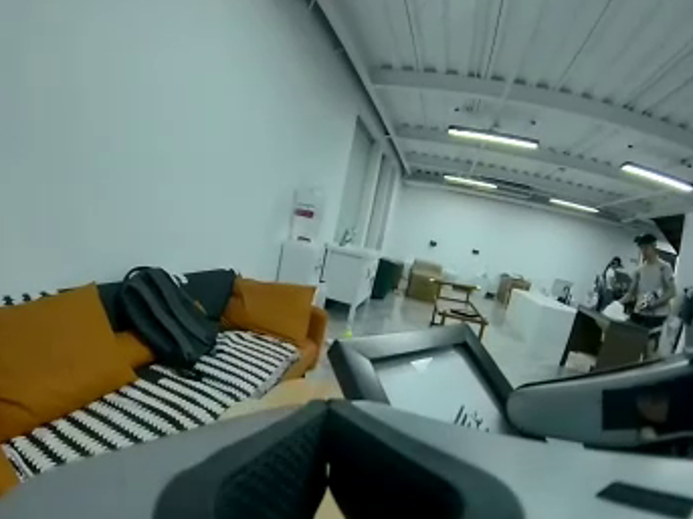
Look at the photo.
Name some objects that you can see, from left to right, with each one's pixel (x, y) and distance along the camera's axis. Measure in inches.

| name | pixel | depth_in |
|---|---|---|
| black backpack | [160, 312] | 44.9 |
| black and white striped blanket | [241, 366] | 48.5 |
| orange pillow | [281, 309] | 66.0 |
| white cabinet | [300, 261] | 96.3 |
| white cabinet | [348, 271] | 132.9 |
| gray picture frame | [354, 360] | 5.7 |
| white cabinet | [540, 320] | 136.3 |

